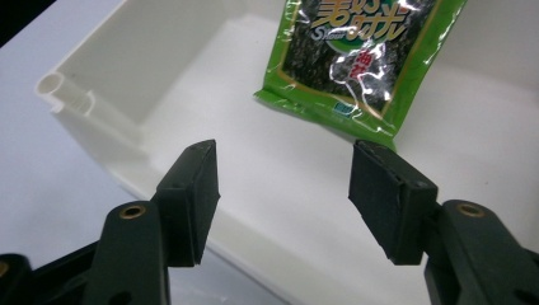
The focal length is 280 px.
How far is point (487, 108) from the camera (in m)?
0.192
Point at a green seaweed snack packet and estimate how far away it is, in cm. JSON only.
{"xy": [356, 47], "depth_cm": 17.9}
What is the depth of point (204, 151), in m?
0.092
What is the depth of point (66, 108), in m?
0.161
